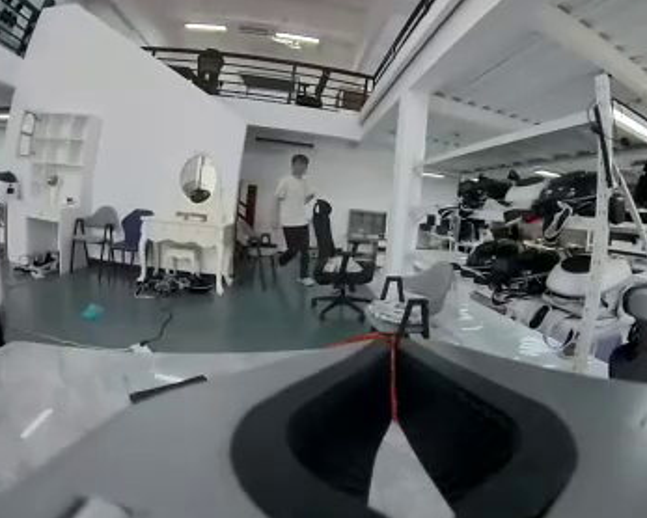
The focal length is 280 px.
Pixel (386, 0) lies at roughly 383.3 cm from the camera.
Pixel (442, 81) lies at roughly 209.1 cm from the camera.
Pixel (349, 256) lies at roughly 263.0 cm from the camera.
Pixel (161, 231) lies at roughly 314.1 cm from the camera.
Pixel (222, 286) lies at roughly 353.7 cm from the camera.
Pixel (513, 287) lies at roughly 126.2 cm from the camera.
